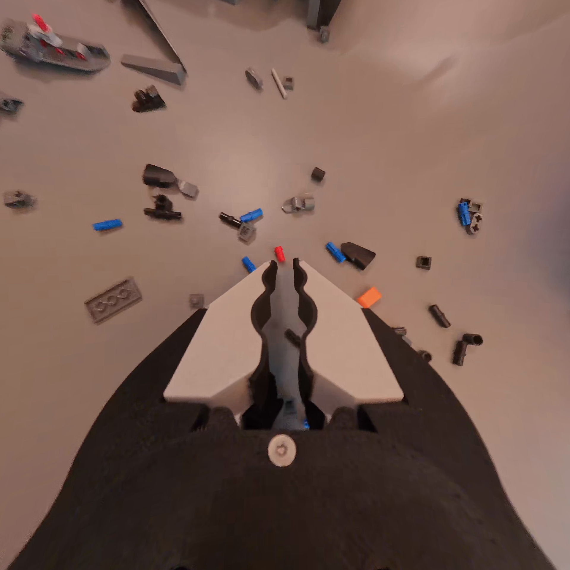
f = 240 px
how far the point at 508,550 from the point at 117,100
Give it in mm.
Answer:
Close to 277 mm.
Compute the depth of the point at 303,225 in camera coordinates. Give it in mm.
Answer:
I'd estimate 167 mm.
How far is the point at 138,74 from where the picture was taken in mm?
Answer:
Roughly 180 mm from the viewpoint.
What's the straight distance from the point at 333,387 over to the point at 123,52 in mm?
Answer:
Roughly 273 mm.
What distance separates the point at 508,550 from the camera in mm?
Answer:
Roughly 40 mm.
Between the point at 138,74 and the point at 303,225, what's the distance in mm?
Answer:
Estimated: 170 mm.
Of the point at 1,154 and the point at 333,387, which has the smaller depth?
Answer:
The point at 333,387, it seems.
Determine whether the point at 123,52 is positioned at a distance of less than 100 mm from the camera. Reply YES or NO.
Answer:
NO
